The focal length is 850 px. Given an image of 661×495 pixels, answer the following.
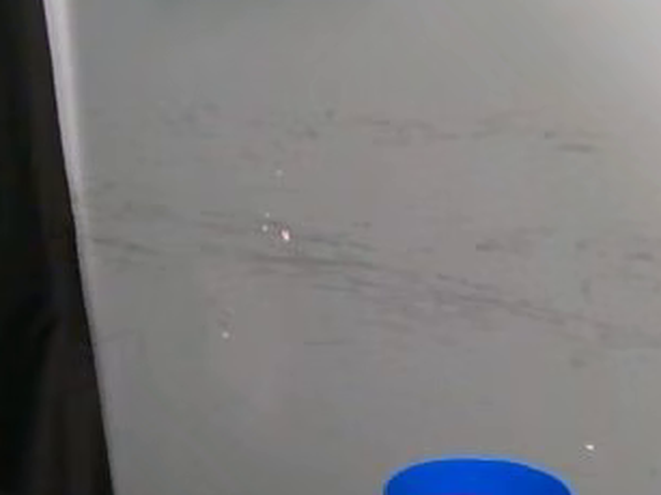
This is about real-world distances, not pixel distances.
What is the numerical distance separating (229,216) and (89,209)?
22.3cm

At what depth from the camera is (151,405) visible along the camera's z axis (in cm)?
100.2

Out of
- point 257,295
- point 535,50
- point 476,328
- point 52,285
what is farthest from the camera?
point 52,285

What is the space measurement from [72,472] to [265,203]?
0.438 m

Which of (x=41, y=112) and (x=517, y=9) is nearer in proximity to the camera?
(x=517, y=9)

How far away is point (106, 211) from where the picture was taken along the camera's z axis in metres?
1.001

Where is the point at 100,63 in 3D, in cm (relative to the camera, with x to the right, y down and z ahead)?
(-24.7, -19.7, 97.0)

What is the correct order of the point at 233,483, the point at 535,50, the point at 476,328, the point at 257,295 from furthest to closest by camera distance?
the point at 233,483, the point at 257,295, the point at 476,328, the point at 535,50

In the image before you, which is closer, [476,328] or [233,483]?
[476,328]

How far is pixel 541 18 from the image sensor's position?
65.0 cm

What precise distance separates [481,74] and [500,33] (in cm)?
3.4

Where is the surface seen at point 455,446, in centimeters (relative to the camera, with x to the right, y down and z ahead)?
(11.2, 17.9, 74.4)

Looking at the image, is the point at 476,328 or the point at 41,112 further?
the point at 41,112

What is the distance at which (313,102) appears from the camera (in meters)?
0.795

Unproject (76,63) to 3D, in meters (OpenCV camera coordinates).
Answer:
(-0.279, -0.201, 0.994)

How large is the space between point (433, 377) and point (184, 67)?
0.405 meters

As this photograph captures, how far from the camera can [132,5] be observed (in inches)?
36.47

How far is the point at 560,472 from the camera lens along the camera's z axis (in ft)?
2.238

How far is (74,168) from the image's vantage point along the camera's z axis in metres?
1.012

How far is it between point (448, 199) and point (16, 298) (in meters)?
0.520

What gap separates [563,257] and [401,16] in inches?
9.57

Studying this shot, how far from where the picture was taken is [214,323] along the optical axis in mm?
917

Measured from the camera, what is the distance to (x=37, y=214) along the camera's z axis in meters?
0.983
